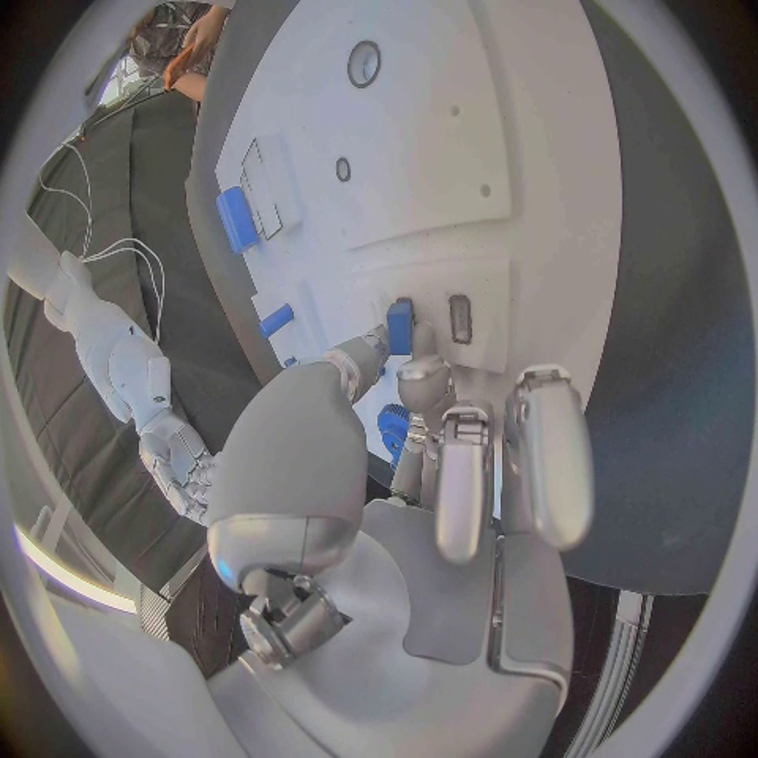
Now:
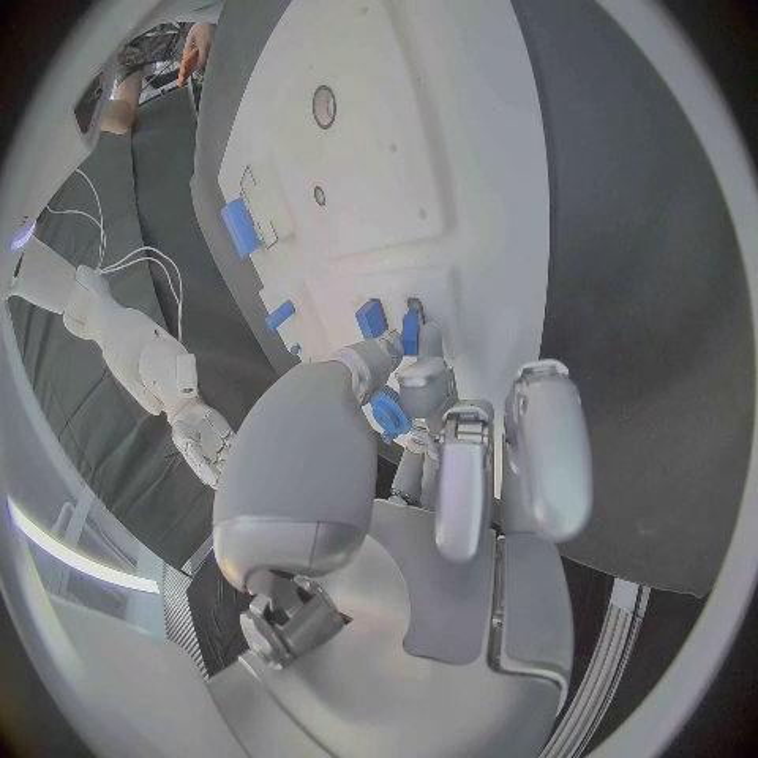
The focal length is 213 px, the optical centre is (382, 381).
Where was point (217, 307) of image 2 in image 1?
[203, 317]
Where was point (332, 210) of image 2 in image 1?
[357, 187]
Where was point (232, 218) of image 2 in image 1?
[228, 208]
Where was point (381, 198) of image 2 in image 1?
[431, 168]
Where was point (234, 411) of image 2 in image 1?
[215, 427]
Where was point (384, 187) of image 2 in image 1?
[437, 155]
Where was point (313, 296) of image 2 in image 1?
[317, 299]
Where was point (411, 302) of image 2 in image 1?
[455, 300]
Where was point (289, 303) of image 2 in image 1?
[287, 308]
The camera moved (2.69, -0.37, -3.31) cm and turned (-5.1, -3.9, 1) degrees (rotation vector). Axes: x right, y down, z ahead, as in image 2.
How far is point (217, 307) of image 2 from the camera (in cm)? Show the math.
In image 1: (203, 317)
Lens distortion: too large to triangulate
Depth by eye ≈ 81.8 cm
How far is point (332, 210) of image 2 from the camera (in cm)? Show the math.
In image 1: (357, 187)
Lens distortion: too large to triangulate
Depth by eye ≈ 13.0 cm
